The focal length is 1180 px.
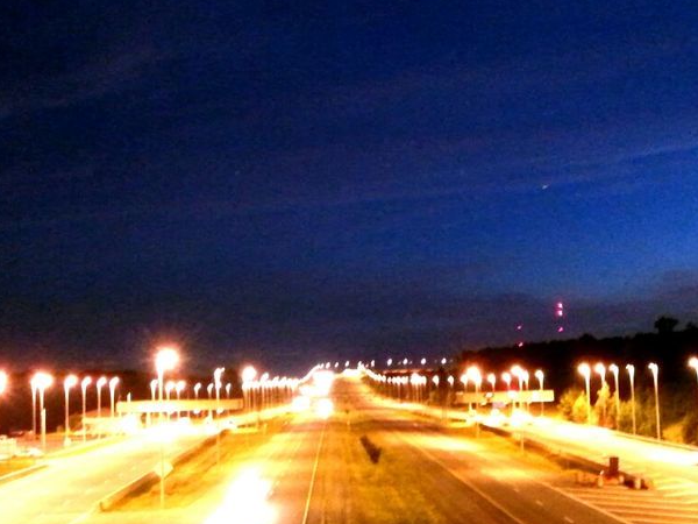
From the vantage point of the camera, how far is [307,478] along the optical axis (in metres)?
69.6

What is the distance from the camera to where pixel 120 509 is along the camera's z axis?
55.2 meters

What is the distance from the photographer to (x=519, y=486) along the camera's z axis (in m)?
61.0

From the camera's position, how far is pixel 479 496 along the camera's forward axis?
56.4 meters

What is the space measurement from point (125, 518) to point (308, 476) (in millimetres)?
20358

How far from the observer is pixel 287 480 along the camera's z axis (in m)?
68.7

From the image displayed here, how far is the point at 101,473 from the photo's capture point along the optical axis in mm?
75795

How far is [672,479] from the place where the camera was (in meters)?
62.4

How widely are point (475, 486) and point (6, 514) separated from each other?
2361 centimetres

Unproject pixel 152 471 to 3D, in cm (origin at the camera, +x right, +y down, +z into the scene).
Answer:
(-1232, 1317, 7363)

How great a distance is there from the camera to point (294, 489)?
6301 cm

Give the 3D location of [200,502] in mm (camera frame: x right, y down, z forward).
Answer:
(-7308, 11869, 57671)

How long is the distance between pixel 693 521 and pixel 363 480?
24.5 metres

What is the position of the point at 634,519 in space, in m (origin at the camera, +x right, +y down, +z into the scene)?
(11.25, 10.18, 46.16)

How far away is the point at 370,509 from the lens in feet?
172
